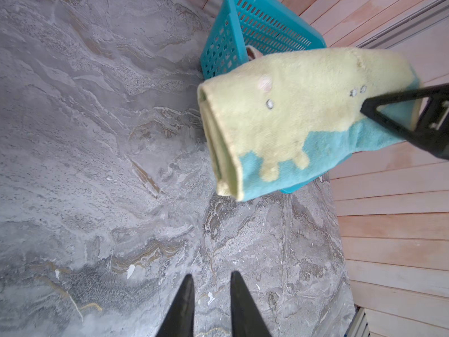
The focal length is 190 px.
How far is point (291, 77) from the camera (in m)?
0.205
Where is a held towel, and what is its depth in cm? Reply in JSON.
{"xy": [284, 117], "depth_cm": 20.1}
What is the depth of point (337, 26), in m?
0.468
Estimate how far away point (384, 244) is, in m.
0.568
